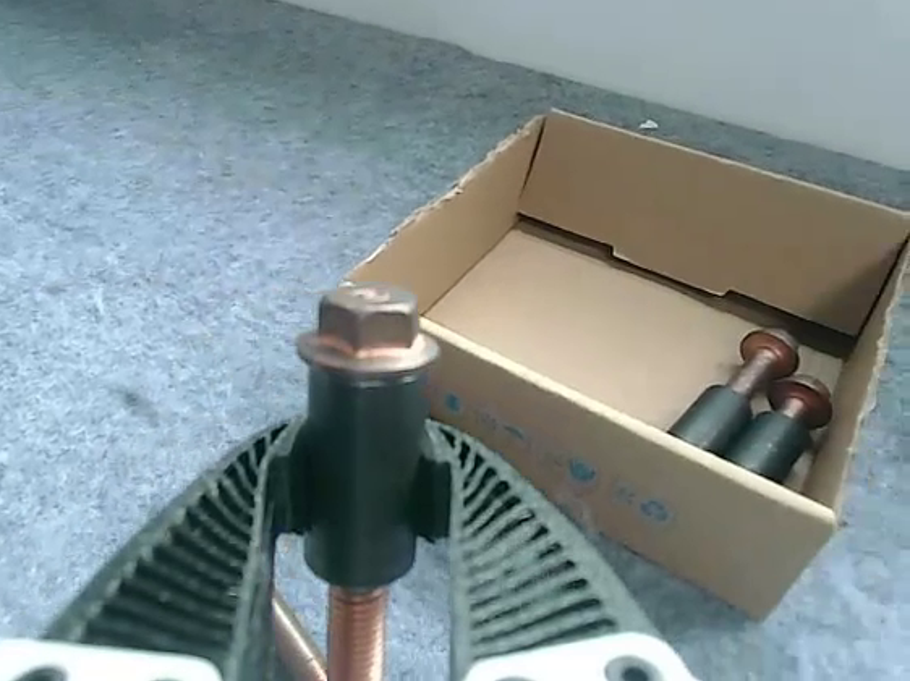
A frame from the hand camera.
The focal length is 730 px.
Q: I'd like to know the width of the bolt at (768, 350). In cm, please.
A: Best guess: 2 cm.
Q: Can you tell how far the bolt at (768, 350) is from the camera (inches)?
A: Close to 10 in.
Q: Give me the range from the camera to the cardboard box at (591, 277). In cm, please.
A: Its depth is about 32 cm.
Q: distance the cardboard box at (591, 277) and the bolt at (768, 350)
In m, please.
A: Just about 0.08 m.
